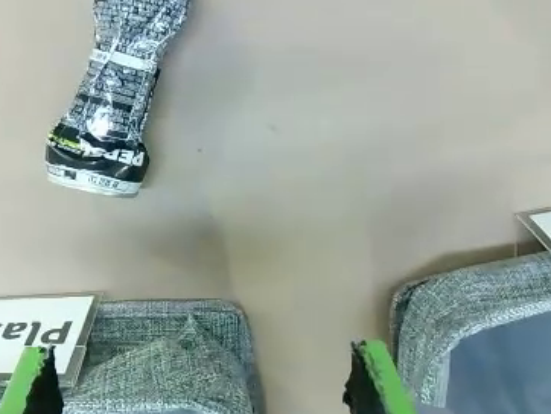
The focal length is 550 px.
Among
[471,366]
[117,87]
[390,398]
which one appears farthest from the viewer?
[471,366]

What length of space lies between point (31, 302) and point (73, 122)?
0.127m

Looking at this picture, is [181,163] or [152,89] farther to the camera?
[181,163]

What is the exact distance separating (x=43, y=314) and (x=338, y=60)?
0.236 m

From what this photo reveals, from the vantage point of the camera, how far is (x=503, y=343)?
33.9 centimetres

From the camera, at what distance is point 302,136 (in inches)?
12.68

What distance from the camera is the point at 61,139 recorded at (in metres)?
0.267

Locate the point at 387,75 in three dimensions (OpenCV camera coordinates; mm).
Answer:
(69, -78, 320)

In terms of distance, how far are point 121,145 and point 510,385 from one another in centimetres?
29.9

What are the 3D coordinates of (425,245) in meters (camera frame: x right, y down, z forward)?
(0.094, 0.024, 0.334)

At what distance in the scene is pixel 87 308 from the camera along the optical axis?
312 millimetres

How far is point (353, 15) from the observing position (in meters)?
0.315

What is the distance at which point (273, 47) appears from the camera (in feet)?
1.034

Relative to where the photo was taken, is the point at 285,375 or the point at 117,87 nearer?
the point at 117,87

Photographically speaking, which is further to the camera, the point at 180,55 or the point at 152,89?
the point at 180,55

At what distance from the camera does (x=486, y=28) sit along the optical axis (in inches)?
12.57

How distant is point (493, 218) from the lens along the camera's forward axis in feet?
1.097

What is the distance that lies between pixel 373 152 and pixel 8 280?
245 millimetres

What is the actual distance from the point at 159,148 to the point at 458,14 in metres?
0.205

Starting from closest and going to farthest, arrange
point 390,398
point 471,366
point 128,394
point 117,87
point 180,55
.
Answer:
1. point 390,398
2. point 128,394
3. point 117,87
4. point 180,55
5. point 471,366

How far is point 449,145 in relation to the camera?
1.074 feet

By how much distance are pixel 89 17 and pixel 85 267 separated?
0.156 metres

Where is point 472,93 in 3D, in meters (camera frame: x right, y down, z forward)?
(0.125, -0.069, 0.324)
